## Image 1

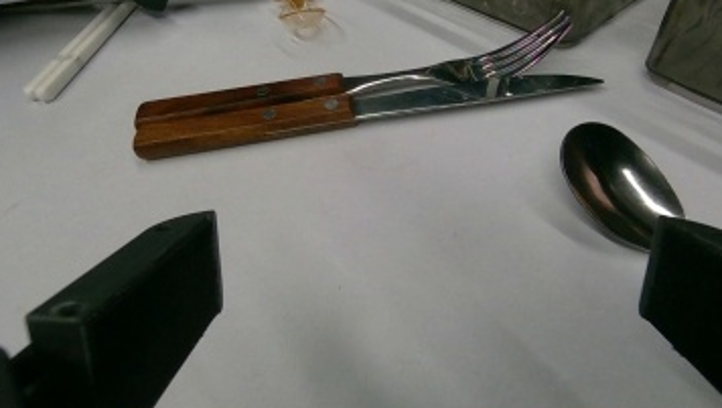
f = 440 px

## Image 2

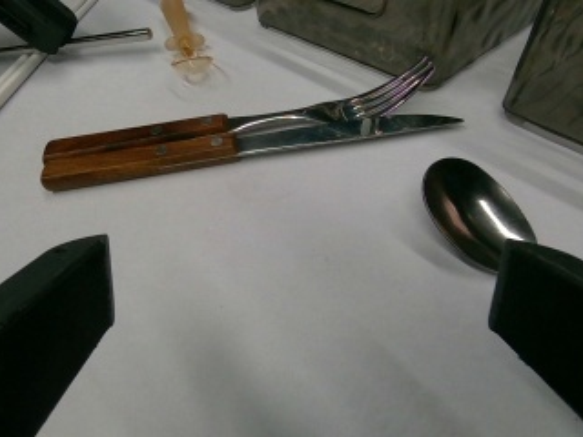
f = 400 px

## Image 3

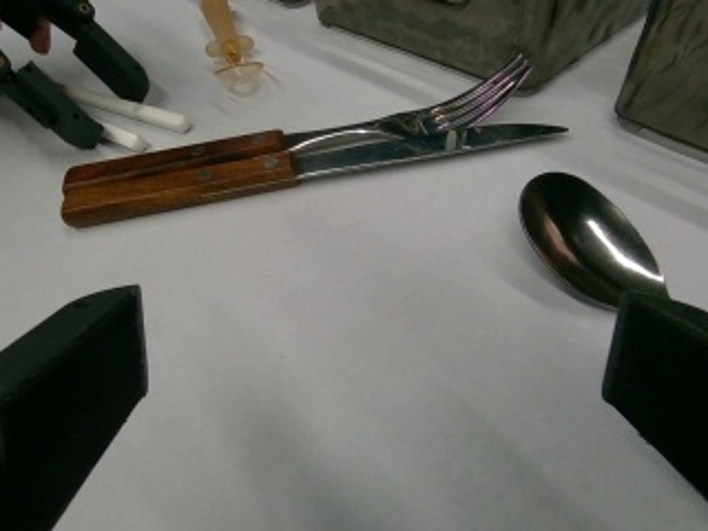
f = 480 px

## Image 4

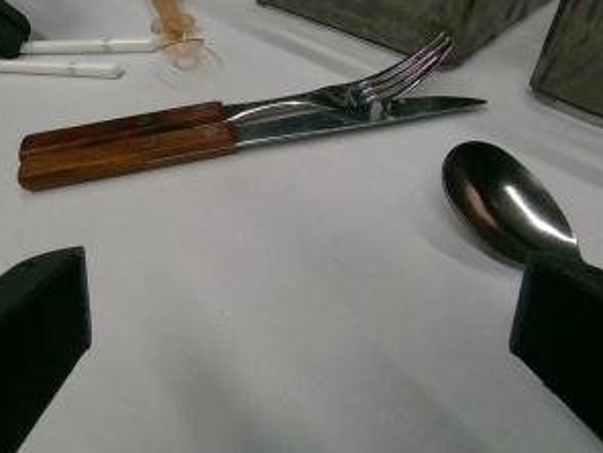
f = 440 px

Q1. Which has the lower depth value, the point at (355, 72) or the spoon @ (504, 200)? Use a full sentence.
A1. Between the spoon @ (504, 200) and the point at (355, 72), the nearer to the camera turns out to be the spoon @ (504, 200).

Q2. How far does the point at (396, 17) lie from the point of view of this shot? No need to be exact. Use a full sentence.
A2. The point at (396, 17) appears at a camera distance of 22 cm.

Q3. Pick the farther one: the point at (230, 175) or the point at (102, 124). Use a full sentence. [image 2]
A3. Between the point at (102, 124) and the point at (230, 175), the one that lies farther from the camera is the point at (102, 124).

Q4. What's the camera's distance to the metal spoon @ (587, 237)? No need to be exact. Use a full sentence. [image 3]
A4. From the lens, the metal spoon @ (587, 237) is about 14 cm away.

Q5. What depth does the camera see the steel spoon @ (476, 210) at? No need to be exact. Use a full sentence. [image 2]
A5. The distance between the camera and the steel spoon @ (476, 210) comes out to 14 cm.

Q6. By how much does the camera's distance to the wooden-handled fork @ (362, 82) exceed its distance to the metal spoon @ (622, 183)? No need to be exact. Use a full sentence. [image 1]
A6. The extra depth of the wooden-handled fork @ (362, 82) over the metal spoon @ (622, 183) is 7 cm.

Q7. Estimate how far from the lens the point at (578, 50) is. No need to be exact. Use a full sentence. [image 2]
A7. From the lens, the point at (578, 50) is about 16 cm away.

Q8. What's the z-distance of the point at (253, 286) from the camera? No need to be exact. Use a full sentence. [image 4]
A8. From the lens, the point at (253, 286) is about 15 cm away.

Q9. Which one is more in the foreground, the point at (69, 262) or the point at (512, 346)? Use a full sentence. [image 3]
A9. Of the point at (69, 262) and the point at (512, 346), the camera is closer to the point at (512, 346).

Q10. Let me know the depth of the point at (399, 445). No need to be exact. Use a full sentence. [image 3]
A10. Relative to the camera, the point at (399, 445) sits at a depth of 12 cm.

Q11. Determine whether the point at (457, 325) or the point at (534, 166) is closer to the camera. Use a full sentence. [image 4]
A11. Weighing the point at (457, 325) against the point at (534, 166) for camera distance, the nearer is the point at (457, 325).

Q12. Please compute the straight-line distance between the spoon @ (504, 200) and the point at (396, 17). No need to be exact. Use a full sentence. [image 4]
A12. The distance separating the spoon @ (504, 200) and the point at (396, 17) is roughly 12 cm.

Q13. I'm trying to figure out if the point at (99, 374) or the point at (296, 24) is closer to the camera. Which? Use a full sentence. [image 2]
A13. The point at (99, 374) and the point at (296, 24) differ in depth, and the closer of them is the point at (99, 374).

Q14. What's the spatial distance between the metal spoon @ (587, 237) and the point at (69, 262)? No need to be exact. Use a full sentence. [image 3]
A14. The estimated distance from the point at (69, 262) to the metal spoon @ (587, 237) is 18 cm.

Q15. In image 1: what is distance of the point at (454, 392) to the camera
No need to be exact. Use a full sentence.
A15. The camera is separated from the point at (454, 392) by 12 cm.

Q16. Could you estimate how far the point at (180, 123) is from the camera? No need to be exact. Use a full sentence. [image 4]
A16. The distance between the camera and the point at (180, 123) comes out to 20 cm.

